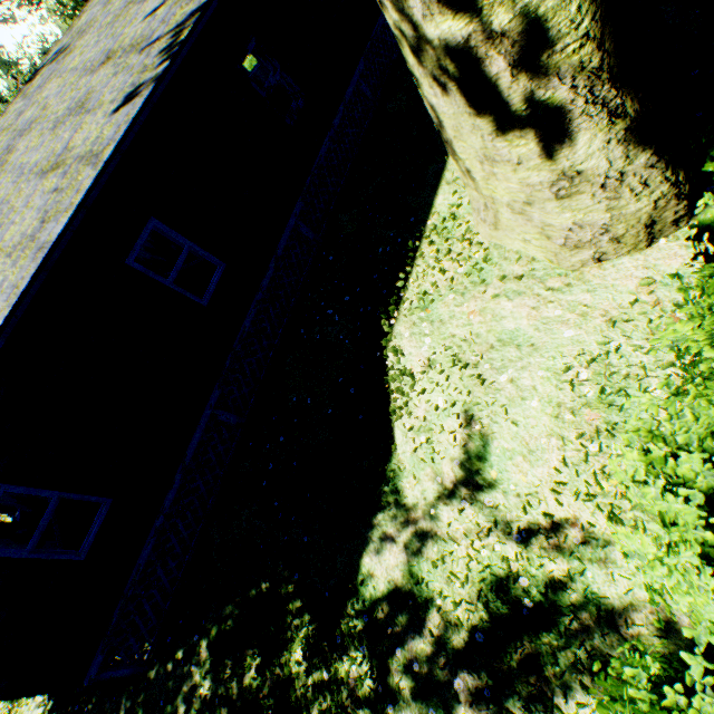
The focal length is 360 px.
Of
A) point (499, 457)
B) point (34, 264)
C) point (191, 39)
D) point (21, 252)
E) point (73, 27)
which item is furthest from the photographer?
point (73, 27)

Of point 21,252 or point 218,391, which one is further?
point 218,391

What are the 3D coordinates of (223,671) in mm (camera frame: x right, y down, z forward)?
(-2087, 4917, 5590)

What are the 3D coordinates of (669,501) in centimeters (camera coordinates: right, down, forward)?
(162, 75, 185)

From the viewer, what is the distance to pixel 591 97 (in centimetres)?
301

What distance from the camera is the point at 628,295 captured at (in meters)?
3.57

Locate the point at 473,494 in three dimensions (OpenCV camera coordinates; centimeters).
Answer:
(137, 162, 420)

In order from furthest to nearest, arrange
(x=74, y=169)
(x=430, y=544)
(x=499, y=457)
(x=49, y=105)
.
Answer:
(x=49, y=105) > (x=74, y=169) > (x=430, y=544) > (x=499, y=457)

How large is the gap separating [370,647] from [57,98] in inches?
450

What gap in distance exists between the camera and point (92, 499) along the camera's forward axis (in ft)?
20.5

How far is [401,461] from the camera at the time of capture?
5086 millimetres

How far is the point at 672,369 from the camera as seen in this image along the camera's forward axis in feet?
10.2

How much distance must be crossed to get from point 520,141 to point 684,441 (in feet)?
9.73

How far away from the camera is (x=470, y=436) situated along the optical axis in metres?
3.99

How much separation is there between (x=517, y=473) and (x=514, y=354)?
132 cm

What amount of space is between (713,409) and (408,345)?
11.7 feet

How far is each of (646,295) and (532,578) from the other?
2975 millimetres

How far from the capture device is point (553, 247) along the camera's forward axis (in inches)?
160

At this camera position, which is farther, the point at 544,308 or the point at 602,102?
the point at 544,308

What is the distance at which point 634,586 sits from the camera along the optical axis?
9.97 feet

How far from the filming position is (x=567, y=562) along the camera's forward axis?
340cm

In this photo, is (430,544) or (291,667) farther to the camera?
(291,667)

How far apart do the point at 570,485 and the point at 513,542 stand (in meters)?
0.87
